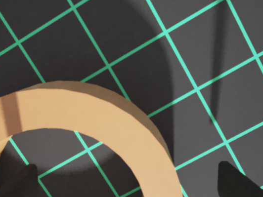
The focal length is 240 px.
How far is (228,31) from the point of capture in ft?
0.356

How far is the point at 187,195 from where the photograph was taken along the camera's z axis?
0.410ft

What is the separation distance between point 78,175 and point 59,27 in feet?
0.241

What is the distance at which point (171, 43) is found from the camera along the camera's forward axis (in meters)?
0.110

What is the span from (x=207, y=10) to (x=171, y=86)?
3.8 centimetres

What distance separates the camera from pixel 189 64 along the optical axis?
0.112 m

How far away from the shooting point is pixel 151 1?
0.348 feet

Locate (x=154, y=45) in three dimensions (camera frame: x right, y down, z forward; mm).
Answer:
(11, -24, 110)

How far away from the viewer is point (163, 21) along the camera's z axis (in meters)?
0.108

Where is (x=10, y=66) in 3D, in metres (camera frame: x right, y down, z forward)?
(-0.058, -0.015, 0.112)

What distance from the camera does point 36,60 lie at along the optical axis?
0.112m

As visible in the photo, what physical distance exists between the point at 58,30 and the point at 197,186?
10.3 centimetres

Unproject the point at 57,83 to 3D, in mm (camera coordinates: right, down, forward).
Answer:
(-32, -7, 104)

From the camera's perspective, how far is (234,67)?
0.112 m

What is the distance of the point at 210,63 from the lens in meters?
0.111
